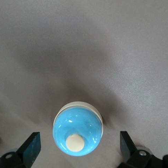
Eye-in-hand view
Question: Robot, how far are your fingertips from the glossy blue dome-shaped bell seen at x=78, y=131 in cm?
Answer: 2.4 cm from the fingertips.

